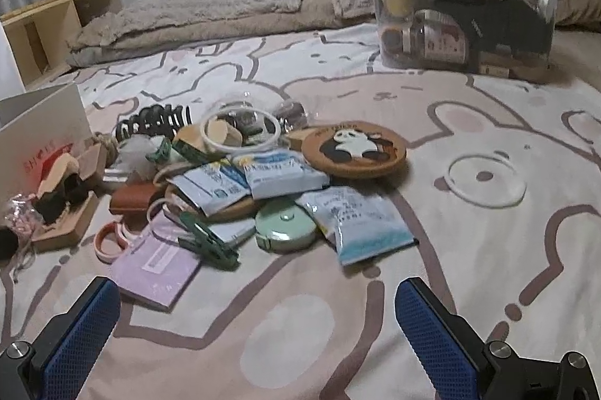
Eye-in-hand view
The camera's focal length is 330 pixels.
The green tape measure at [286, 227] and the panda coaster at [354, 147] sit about 10 cm from each other.
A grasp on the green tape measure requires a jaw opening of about 4 cm.
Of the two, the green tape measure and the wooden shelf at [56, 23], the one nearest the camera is the green tape measure.
